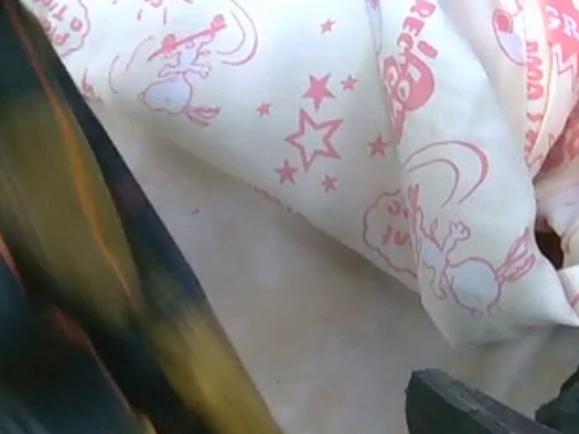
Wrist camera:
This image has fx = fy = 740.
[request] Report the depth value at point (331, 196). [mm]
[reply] About 322 millimetres.
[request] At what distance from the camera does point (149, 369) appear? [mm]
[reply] About 178 millimetres.
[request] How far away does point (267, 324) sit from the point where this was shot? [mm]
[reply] About 355 millimetres.
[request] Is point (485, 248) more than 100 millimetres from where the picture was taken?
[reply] Yes.
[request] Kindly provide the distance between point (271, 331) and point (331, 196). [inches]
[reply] About 3.0 inches.
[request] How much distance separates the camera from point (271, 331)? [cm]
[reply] About 35.3 centimetres.
